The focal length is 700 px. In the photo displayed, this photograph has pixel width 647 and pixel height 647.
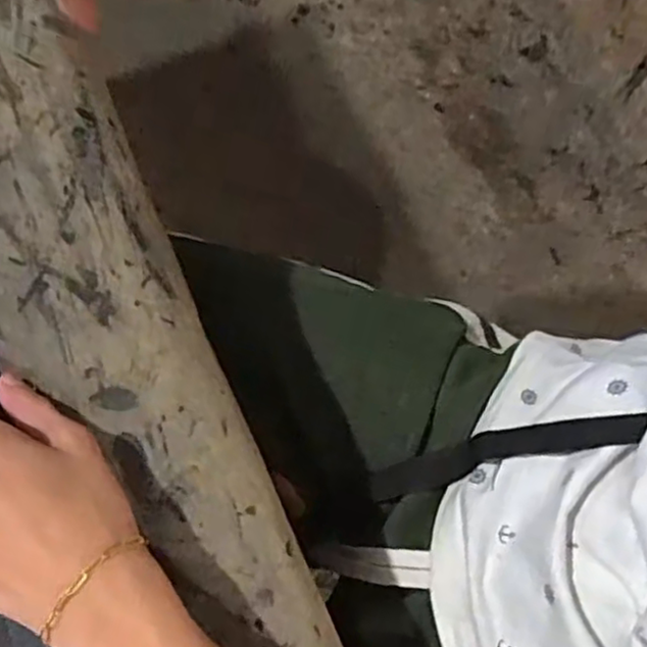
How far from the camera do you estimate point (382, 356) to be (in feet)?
1.687

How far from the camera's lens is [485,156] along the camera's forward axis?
4.737 feet

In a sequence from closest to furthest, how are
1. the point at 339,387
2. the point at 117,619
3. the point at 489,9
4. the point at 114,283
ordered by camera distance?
the point at 117,619 < the point at 114,283 < the point at 339,387 < the point at 489,9

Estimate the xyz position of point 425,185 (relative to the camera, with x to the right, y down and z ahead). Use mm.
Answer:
(173, -232, 1403)

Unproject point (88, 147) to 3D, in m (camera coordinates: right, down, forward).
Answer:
(-0.127, -0.089, 0.387)

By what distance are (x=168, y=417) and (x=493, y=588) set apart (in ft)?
0.706

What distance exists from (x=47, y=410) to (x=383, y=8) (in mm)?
1360

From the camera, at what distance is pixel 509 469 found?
418mm

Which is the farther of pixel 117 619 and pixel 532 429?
pixel 532 429

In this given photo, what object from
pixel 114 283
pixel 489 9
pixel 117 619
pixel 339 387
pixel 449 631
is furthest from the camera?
pixel 489 9

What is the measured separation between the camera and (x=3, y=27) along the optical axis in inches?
15.84

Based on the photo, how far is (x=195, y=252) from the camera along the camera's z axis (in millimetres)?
573

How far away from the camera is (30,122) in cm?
38.6

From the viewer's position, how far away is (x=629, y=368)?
17.25 inches

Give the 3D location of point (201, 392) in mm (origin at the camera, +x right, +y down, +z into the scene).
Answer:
(-62, 36, 345)

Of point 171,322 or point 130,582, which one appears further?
point 171,322

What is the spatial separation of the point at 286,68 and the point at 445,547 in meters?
1.171

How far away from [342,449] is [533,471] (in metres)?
0.177

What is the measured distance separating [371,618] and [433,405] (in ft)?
0.497

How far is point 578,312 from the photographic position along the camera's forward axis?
1335 mm

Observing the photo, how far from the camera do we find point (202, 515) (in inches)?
12.45

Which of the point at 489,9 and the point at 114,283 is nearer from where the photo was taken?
the point at 114,283

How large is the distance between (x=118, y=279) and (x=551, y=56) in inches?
53.13
